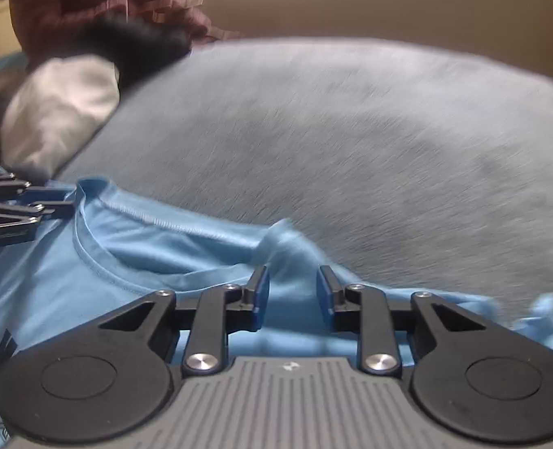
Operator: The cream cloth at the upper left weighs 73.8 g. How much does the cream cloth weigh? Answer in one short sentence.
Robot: The cream cloth weighs 73.8 g.
Operator: Depth to pixel (275, 163), please. Measure in m. Tell me briefly.
Robot: The picture puts pixel (275, 163) at a depth of 0.28 m.
Operator: What's the camera depth reading for pixel (360, 200)? Measure in m. Tell me briefly.
Robot: The distance between the lens and pixel (360, 200) is 0.24 m.
Operator: What's the depth to pixel (355, 324)? Measure in m. Answer in a sentence.
Robot: The estimated depth of pixel (355, 324) from the camera is 0.09 m.
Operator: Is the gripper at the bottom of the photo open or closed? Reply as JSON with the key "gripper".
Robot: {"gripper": "open"}
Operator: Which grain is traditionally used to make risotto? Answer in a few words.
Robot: Short-grain rice, such as arborio
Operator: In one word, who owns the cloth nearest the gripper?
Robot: Unknown
Operator: Estimate the distance from the camera to the T-shirt at (131, 261). Measure in m. Tell me briefly.
Robot: The depth at the T-shirt at (131, 261) is 0.21 m.
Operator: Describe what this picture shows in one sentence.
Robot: A black two-fingered gripper is in front of a light blue garment spread on a grey surface, with more cloth piled at the upper left and part of another gripper at the left edge.
